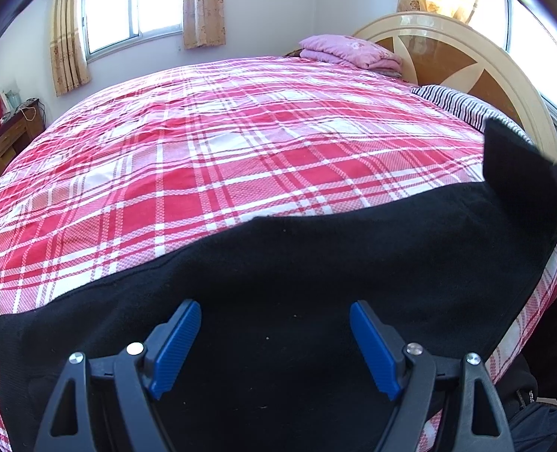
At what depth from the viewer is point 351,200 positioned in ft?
0.618

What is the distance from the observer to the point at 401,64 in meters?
0.989

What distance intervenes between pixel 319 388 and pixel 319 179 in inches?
6.62

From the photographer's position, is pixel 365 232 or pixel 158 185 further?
pixel 158 185

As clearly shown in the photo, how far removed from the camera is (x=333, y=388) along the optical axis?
0.295 ft

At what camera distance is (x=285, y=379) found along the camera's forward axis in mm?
93

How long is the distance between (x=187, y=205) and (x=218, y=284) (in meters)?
0.087

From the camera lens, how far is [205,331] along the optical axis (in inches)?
4.07

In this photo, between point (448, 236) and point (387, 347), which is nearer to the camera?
point (387, 347)

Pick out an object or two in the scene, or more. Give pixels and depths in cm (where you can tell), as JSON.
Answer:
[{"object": "striped pillow", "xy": [463, 103]}, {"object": "wooden headboard", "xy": [467, 62]}, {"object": "pink folded quilt", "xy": [351, 52], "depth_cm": 91.1}, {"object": "red plaid cover", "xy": [221, 147], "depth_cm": 24.4}]

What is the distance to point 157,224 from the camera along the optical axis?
15.8 centimetres

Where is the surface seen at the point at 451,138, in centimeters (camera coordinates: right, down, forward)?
(36.0, -19.0, 35.1)

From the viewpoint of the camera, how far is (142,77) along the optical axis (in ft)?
2.763

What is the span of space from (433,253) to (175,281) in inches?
6.89

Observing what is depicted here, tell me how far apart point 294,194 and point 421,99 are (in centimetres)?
83.4

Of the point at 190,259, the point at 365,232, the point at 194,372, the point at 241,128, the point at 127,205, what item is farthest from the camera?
the point at 241,128

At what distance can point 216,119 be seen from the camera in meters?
0.305

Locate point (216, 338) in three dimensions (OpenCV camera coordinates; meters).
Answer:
(-0.031, 0.057, 0.102)
